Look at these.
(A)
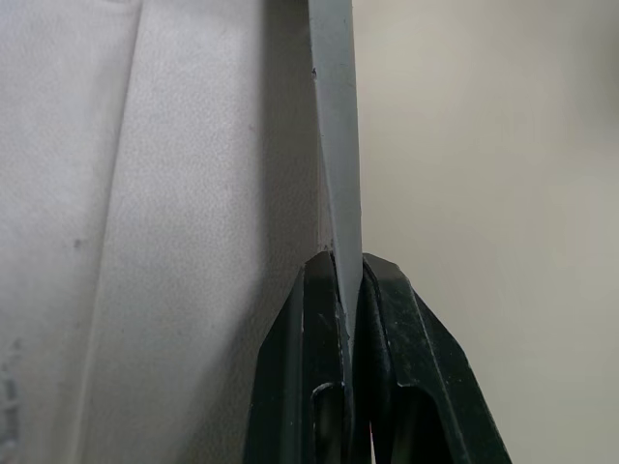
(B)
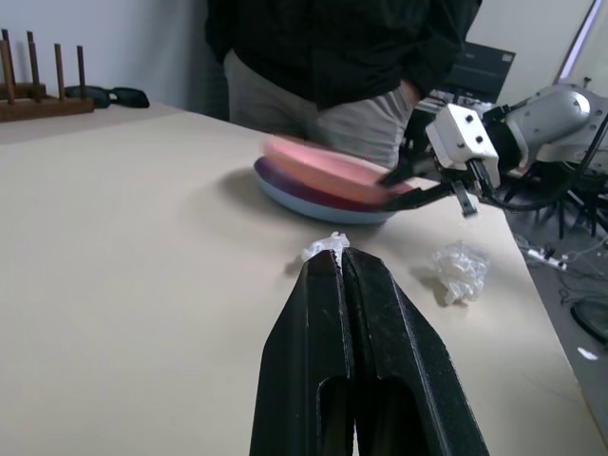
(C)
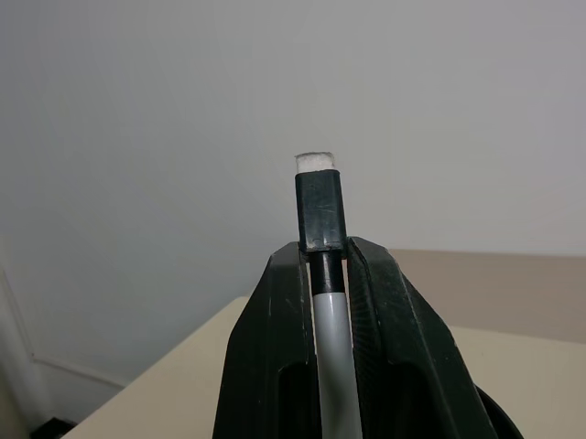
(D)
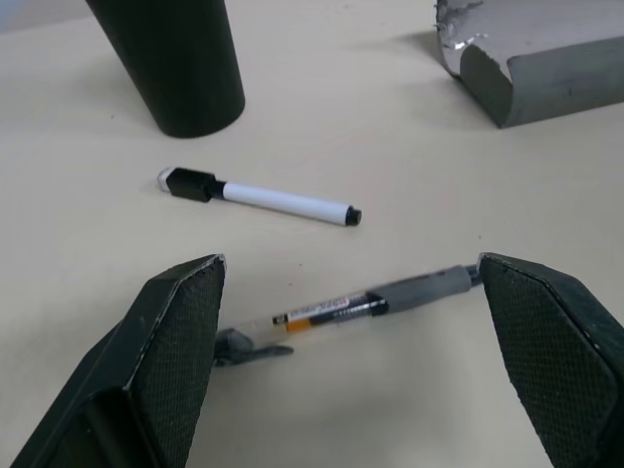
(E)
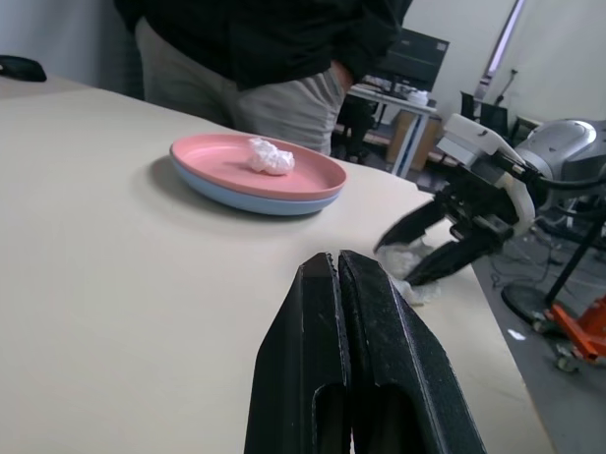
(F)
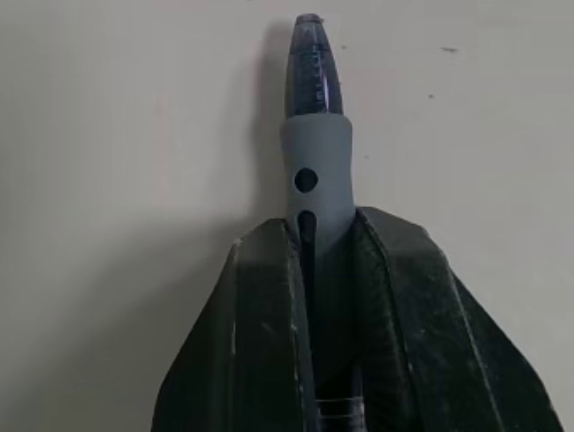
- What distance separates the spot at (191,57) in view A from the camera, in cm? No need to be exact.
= 12
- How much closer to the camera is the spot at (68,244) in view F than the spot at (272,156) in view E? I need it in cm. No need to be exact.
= 34
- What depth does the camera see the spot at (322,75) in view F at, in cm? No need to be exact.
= 10
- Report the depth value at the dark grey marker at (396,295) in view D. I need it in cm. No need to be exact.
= 15
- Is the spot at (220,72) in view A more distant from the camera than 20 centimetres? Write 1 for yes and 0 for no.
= 0
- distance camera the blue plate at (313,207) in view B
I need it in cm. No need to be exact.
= 37
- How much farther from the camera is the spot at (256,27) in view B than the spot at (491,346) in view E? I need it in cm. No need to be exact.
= 49
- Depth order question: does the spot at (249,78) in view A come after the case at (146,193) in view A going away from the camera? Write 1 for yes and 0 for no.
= 1
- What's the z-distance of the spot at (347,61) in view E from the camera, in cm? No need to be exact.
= 77
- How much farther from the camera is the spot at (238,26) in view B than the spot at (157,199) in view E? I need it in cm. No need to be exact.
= 43
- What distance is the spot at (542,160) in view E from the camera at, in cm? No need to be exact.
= 31
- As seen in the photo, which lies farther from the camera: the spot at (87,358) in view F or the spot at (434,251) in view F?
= spot at (87,358) in view F
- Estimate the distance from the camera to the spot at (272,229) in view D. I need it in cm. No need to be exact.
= 19
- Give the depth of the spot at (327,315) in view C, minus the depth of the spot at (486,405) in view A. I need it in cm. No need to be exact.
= 3
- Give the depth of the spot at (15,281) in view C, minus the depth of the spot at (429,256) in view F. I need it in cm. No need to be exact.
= 87
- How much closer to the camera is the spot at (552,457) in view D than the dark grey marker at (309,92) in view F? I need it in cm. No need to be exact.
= 3
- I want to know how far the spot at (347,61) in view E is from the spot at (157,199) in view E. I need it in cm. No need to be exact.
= 55
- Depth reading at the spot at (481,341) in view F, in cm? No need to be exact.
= 7
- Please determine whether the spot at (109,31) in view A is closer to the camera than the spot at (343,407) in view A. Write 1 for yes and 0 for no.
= 0
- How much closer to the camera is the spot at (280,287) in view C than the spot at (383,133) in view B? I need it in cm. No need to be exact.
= 75
